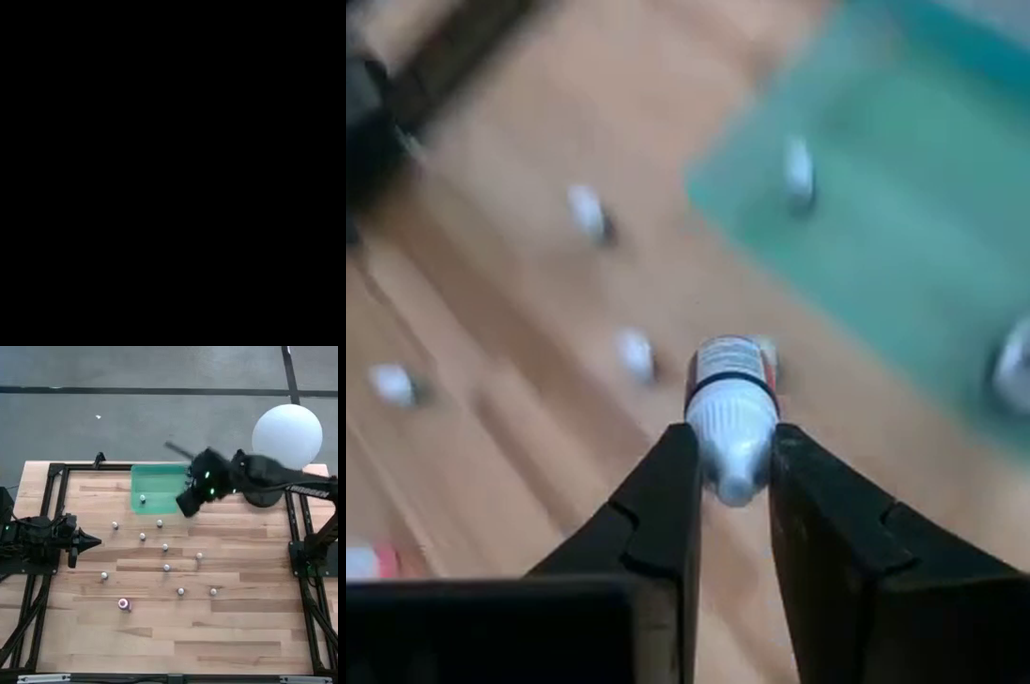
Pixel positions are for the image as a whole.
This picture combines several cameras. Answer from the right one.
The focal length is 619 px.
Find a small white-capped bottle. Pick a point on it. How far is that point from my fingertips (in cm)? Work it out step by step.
Where the fingertips would meet: at (737, 449), depth ≈ 10.9 cm
Small white-capped bottle: at (727, 403), depth ≈ 10.7 cm
Ahead = object depth - fingertip depth = 10.7 - 10.9 = -0.2 cm
Right of the fingertips ≈ -0.2 cm
Down from the fingertips ≈ -0.8 cm
Straight-line distance = √(ahead² + right² + down²) = √((-0.2)² + (-0.2)² + (-0.8)²) = 0.8 cm
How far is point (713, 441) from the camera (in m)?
0.10
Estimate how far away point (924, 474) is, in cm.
33.7
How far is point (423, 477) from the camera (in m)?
0.44
